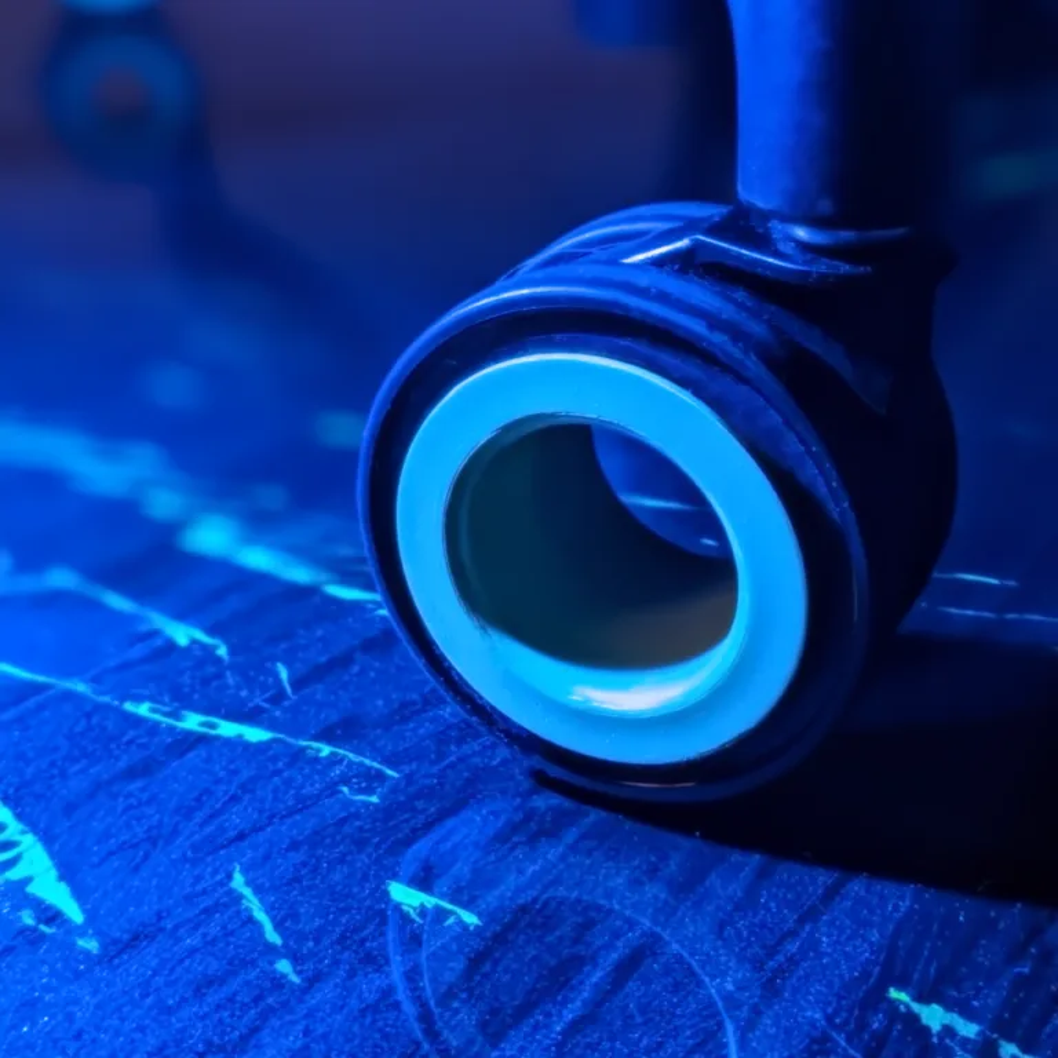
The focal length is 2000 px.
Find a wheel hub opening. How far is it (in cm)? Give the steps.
Location: (580, 557)
Edges: (462, 471), (710, 650)
Span in pixels = √((710 − 462)² + (650 − 471)²) = 306 px
True span ≈ 3.0 cm
Distance = focal length × true span / span in pixels = 2000 × 3.0 / 306 = 19.6 cm
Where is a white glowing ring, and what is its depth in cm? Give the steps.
Location: (682, 686)
Edges: (459, 385), (748, 728)
Span in pixels = √((748 − 459)² + (728 − 385)²) = 449 px
True span ≈ 3.9 cm
Distance = focal length × true span / span in pixels = 2000 × 3.9 / 449 = 17.4 cm
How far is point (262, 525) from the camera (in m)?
0.252
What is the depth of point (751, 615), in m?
0.172
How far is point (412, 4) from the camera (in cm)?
22.8
